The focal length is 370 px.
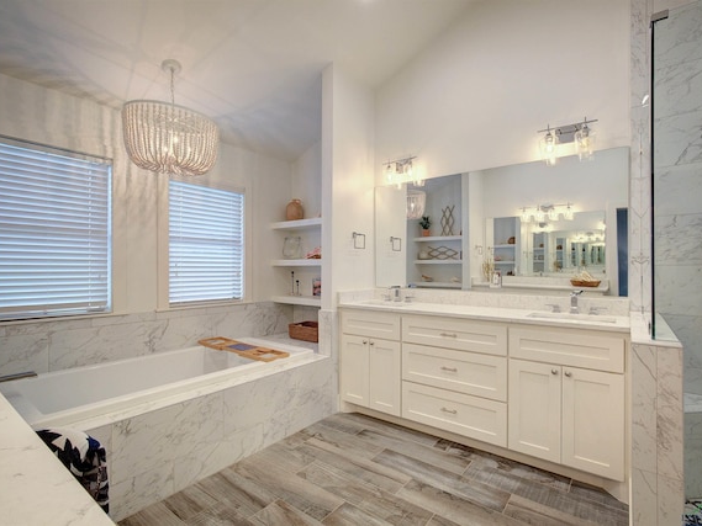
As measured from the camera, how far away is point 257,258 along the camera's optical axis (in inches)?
158

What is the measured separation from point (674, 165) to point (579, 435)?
1.64m

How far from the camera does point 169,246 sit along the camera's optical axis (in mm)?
3269

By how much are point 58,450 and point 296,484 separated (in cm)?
143

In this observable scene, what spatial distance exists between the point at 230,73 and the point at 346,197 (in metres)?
1.31

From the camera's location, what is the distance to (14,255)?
96.8 inches

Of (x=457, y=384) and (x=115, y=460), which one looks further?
(x=457, y=384)

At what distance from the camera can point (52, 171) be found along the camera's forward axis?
8.66 ft

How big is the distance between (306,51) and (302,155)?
142 centimetres

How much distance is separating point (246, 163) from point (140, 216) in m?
1.23

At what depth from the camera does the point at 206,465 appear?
2148 mm

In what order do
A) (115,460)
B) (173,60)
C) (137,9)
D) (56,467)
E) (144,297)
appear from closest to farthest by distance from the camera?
(56,467) → (115,460) → (137,9) → (173,60) → (144,297)

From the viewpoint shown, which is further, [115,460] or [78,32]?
[78,32]

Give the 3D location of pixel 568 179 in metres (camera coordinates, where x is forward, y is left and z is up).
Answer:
(2.58, -1.48, 0.57)

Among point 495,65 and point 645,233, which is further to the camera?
point 495,65

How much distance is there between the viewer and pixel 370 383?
2950 mm

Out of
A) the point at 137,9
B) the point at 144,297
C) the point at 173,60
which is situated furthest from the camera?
the point at 144,297

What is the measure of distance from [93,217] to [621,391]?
3652mm

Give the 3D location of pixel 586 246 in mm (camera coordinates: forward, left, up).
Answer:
(2520, -1565, 107)

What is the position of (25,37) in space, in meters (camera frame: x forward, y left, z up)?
(2.18, 1.94, 1.34)

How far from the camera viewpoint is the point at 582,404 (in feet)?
6.88

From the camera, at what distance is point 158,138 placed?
2.14 metres

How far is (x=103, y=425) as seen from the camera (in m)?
1.75
